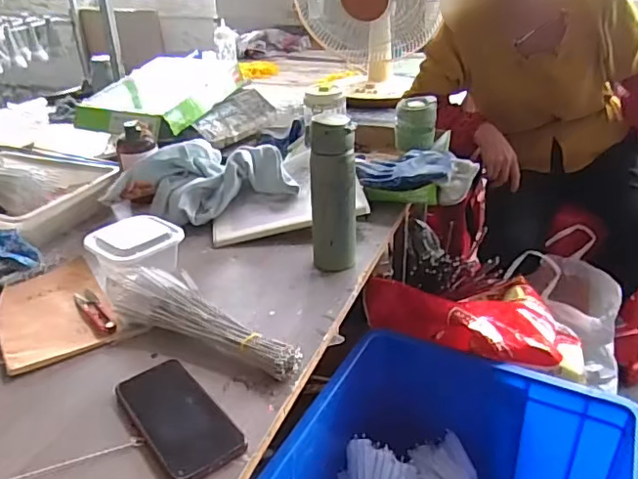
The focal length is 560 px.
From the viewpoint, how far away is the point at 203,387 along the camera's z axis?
0.612 meters

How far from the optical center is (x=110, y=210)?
101.8 cm

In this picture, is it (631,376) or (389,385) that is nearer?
(389,385)

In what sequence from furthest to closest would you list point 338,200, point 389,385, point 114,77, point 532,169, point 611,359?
point 114,77 > point 532,169 > point 611,359 > point 389,385 > point 338,200

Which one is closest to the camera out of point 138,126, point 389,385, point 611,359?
point 389,385

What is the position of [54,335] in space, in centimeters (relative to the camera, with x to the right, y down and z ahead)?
(-33.2, 12.1, 69.6)

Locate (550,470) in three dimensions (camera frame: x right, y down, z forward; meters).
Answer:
(0.361, 0.360, 0.868)

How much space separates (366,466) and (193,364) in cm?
33.5

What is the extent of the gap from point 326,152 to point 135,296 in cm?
30.8

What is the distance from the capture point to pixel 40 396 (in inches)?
24.11

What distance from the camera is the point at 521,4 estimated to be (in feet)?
3.761

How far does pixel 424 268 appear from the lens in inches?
35.11

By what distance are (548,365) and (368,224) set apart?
0.361 meters

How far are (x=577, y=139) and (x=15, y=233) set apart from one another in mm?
1190

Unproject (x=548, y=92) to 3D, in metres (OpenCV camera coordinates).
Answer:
(0.510, -0.327, 1.237)

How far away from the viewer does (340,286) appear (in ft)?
2.579

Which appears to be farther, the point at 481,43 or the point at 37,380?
the point at 481,43

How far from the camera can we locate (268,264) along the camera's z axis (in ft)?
2.779

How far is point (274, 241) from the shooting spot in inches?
35.72

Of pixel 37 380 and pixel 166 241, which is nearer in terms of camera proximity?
pixel 37 380

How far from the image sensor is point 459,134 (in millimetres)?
1244

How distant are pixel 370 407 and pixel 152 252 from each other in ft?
1.391

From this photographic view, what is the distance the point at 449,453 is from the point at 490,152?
0.646 meters
